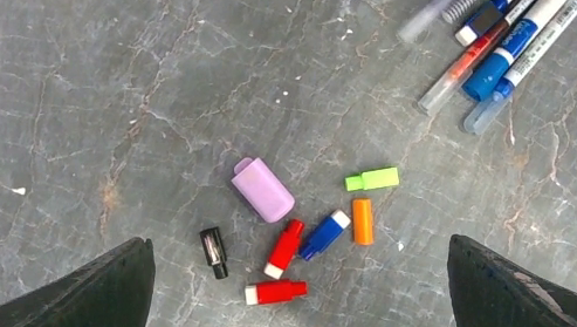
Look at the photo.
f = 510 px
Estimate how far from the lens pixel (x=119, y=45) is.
33.6 cm
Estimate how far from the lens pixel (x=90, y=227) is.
33.5 cm
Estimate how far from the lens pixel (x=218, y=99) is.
34.0 cm
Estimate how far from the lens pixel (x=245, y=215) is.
34.2 cm
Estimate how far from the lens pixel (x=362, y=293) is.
34.8 cm
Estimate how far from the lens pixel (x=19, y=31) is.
33.1 cm
